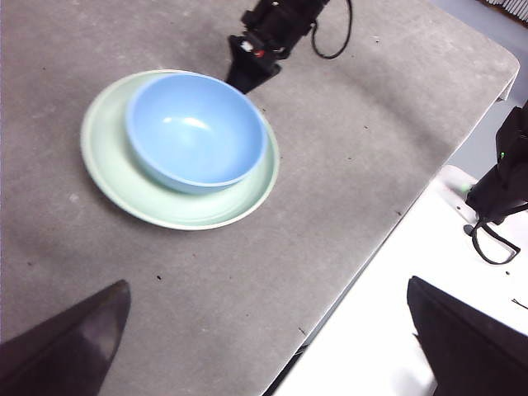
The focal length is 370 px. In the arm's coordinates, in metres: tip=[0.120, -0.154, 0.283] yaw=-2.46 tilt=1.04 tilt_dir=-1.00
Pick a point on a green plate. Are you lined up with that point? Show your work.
Green plate: pixel (114, 171)
Where the gripper would land if it went straight down: below the picture
Gap right in the picture ≈ -0.133 m
Gap up in the picture ≈ 0.220 m
Picture right, in the arm's axes = (cos(yaw), sin(yaw)) = (cos(-2.46), sin(-2.46)) = (-0.777, -0.630)
Picture up, in the arm's axes = (-sin(yaw), cos(yaw)) = (0.630, -0.777)
Move = gap right * picture right + gap up * picture up = -0.133 * (-0.777, -0.630) + 0.220 * (0.630, -0.777) = (0.242, -0.087) m
Target = tip + move = (0.120, -0.154) + (0.242, -0.087) = (0.362, -0.241) m
Length of the move = sqrt(0.242^2 + (-0.087)^2) = 0.257 m
Lined up (within 0.02 m)? 0.257 >= 0.02, so no
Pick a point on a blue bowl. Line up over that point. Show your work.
Blue bowl: pixel (196, 132)
Where the gripper would land if it went straight down: below the picture
Gap right in the picture ≈ -0.055 m
Gap up in the picture ≈ 0.301 m
Picture right, in the arm's axes = (cos(yaw), sin(yaw)) = (cos(-2.46), sin(-2.46)) = (-0.777, -0.630)
Picture up, in the arm's axes = (-sin(yaw), cos(yaw)) = (0.630, -0.777)
Move = gap right * picture right + gap up * picture up = -0.055 * (-0.777, -0.630) + 0.301 * (0.630, -0.777) = (0.232, -0.199) m
Target = tip + move = (0.120, -0.154) + (0.232, -0.199) = (0.352, -0.353) m
Length of the move = sqrt(0.232^2 + (-0.199)^2) = 0.306 m
Already lined up (within 0.02 m)? 0.306 >= 0.02, so no
